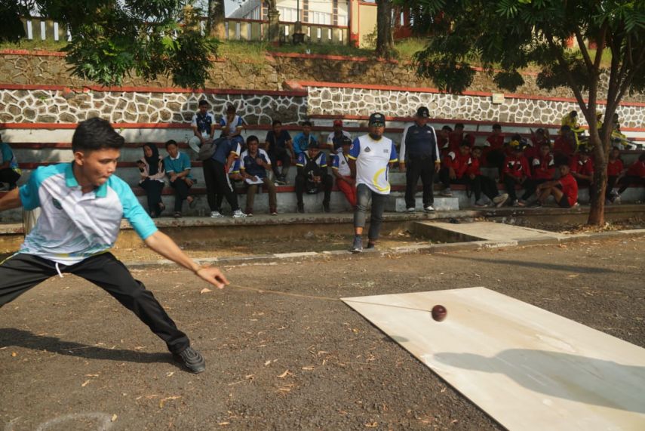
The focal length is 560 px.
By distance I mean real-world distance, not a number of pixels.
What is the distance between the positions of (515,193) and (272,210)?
570cm

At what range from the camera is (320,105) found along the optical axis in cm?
1655

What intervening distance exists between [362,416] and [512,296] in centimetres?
330

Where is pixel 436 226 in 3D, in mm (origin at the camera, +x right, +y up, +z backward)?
(2096, -208, -10219)

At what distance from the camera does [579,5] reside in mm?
8742

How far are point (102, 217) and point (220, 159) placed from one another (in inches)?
277

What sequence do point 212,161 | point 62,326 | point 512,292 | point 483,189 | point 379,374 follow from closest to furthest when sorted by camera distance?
point 379,374
point 62,326
point 512,292
point 212,161
point 483,189

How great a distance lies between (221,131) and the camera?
1283 centimetres

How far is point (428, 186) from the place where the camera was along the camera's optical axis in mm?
11312

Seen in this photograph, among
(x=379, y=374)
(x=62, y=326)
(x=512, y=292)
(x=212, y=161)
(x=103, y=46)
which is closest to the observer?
(x=379, y=374)

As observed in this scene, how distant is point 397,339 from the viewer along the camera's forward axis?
178 inches

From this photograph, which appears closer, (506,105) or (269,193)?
(269,193)

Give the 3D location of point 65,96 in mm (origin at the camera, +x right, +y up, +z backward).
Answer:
(-6247, 2895, -13484)

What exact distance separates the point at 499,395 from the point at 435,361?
0.63 m

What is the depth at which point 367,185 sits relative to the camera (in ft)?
26.2

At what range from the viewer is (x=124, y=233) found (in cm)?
937

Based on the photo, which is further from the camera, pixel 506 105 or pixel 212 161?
pixel 506 105

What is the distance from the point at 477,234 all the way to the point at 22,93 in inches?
429

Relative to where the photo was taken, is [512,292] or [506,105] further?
[506,105]

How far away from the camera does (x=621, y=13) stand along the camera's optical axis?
7.46 meters

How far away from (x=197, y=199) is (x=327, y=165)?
2811mm

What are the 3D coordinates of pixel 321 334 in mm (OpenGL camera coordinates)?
(-6, -1003, -4672)

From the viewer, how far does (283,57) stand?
1856 cm
